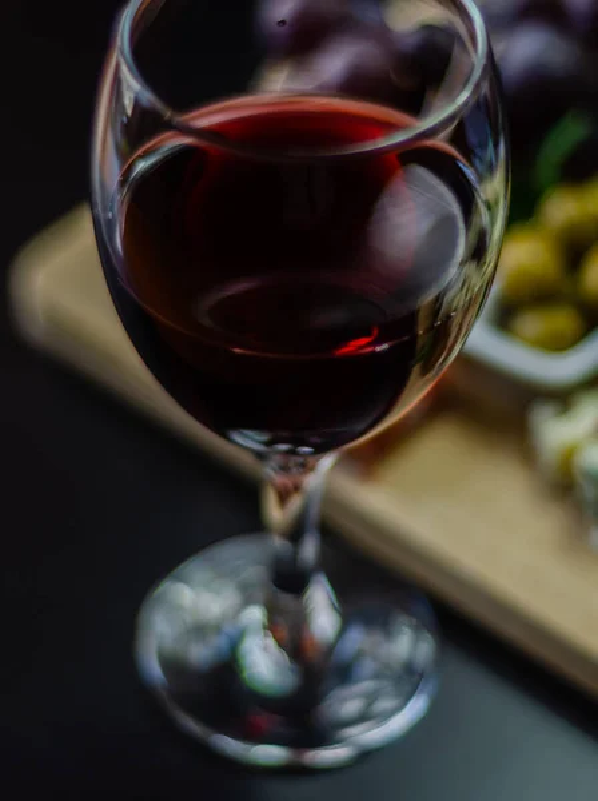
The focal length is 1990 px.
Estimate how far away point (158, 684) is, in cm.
46.0
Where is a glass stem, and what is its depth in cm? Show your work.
Location: (295, 515)
Edge pixels: (292, 593), (296, 457)
Span in the image = √((296 − 292)² + (593 − 457)²) = 136 px
Real span ≈ 3.1 cm
Distance from the camera = focal length × real span ÷ span in the image = 1990 × 3.1 ÷ 136 = 45.4 cm
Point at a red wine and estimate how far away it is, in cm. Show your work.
Location: (292, 273)
Edge pixels: (106, 248), (479, 297)
Span in the image = √((479 − 106)² + (297 − 248)²) = 376 px
Real span ≈ 7.3 cm
Distance from the camera = focal length × real span ÷ span in the image = 1990 × 7.3 ÷ 376 = 38.6 cm
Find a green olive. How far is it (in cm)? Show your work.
Location: (530, 266)
Edge pixels: (529, 224), (531, 301)
Span in the image = √((531 − 529)² + (301 − 224)²) = 77 px
Real span ≈ 1.9 cm
Distance from the camera = focal length × real span ÷ span in the image = 1990 × 1.9 ÷ 77 = 49.1 cm
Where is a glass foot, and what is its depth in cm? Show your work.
Location: (272, 685)
Edge pixels: (139, 629), (430, 696)
Span in the image = √((430 − 139)² + (696 − 629)²) = 299 px
Real span ≈ 7.0 cm
Distance from the camera = focal length × real span ÷ span in the image = 1990 × 7.0 ÷ 299 = 46.6 cm
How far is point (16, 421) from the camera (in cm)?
50.4
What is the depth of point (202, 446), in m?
0.50
